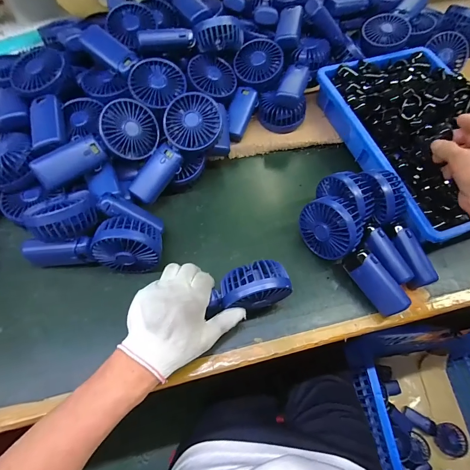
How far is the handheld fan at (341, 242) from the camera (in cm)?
43.0
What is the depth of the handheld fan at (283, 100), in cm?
56.4
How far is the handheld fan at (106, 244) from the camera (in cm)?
40.9
